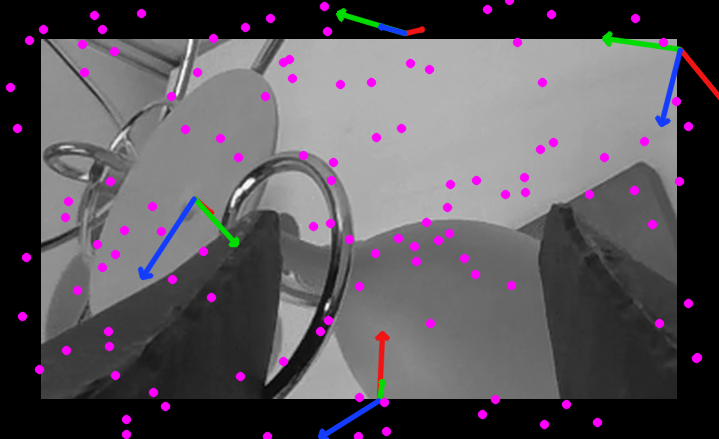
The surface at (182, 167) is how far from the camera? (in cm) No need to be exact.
22cm
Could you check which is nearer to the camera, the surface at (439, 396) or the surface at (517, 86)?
the surface at (439, 396)
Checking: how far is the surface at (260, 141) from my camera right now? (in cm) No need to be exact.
20cm
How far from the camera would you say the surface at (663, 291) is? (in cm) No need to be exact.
10cm
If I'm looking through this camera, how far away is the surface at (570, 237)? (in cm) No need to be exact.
12cm
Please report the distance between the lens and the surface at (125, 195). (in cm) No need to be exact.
24cm
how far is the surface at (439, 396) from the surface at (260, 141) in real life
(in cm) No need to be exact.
10cm
